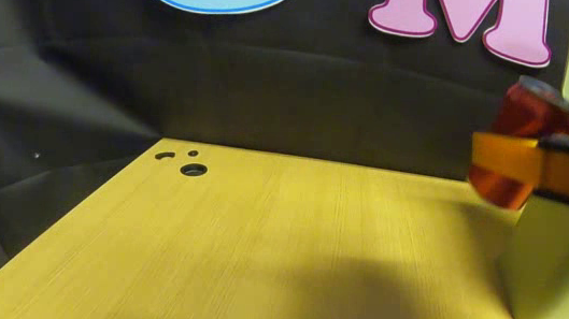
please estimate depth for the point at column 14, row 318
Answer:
Close to 25.6 centimetres.
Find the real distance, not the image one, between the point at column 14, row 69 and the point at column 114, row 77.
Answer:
Somewhere around 23.0 centimetres.
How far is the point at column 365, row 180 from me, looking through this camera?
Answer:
I'd say 67.9 centimetres.
